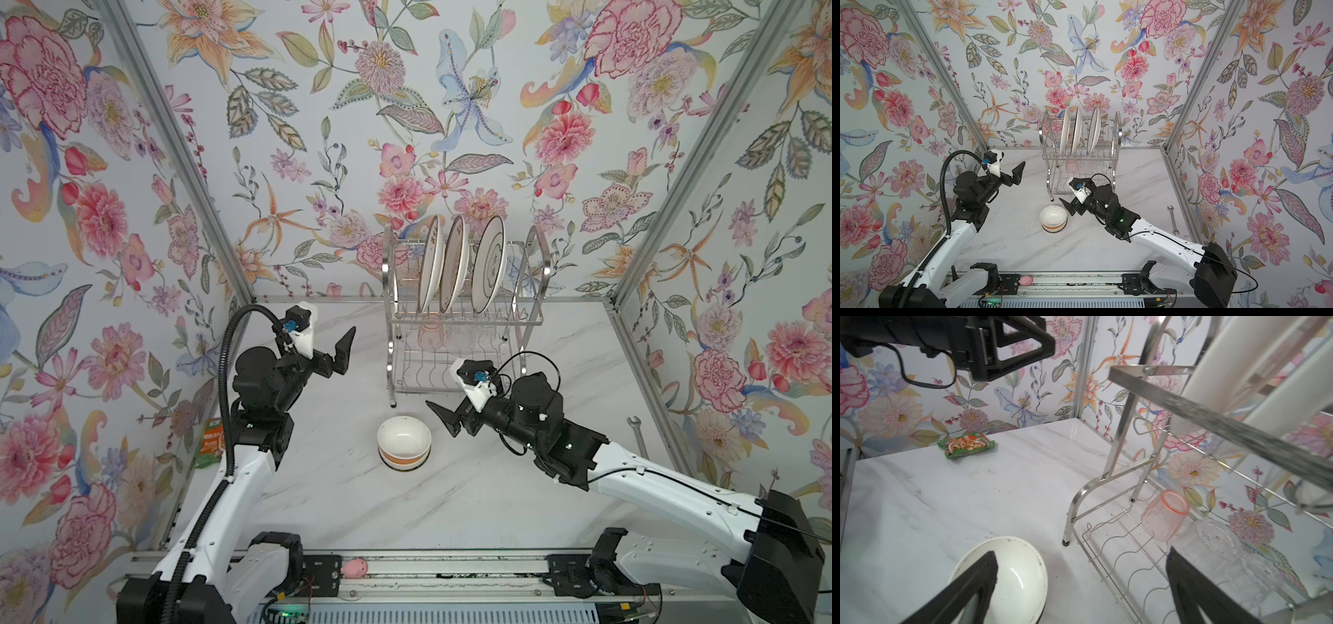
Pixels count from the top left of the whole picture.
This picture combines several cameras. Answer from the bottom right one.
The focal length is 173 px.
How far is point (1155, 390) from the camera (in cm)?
13.6
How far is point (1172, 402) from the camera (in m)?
0.127
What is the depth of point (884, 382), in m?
0.435
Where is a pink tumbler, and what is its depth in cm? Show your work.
Pixel: (1164, 514)
Edge pixels: (1148, 534), (1183, 496)
Apparent size = sqrt((1183 - 1148)^2 + (534 - 496)^2) = 52 px
True size ≈ 10.1 cm
Distance = focal length * true size / apparent size = 173 * 10.1 / 52 = 33.6 cm
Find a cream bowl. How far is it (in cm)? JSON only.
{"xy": [1011, 577], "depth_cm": 26.7}
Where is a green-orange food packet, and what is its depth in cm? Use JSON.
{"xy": [965, 445], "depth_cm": 50.2}
